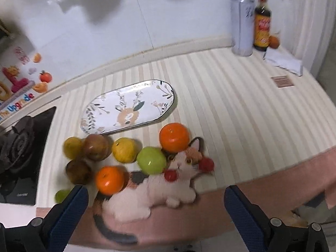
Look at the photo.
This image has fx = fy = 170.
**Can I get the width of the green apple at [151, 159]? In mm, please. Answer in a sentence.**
Measured across, the green apple at [151, 159] comes to 56 millimetres.

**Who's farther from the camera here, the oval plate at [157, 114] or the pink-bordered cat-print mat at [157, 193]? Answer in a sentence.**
Checking the oval plate at [157, 114] against the pink-bordered cat-print mat at [157, 193], the farther from the camera turns out to be the oval plate.

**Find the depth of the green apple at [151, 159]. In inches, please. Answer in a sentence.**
In this image, the depth of the green apple at [151, 159] is roughly 13 inches.

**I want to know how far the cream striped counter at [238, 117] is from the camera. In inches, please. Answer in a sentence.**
From the lens, the cream striped counter at [238, 117] is about 15 inches away.

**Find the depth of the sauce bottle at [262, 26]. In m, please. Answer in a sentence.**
The camera sees the sauce bottle at [262, 26] at a depth of 0.39 metres.

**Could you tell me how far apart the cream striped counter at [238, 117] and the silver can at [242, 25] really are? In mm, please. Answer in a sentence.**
The segment joining the cream striped counter at [238, 117] and the silver can at [242, 25] has a length of 315 millimetres.

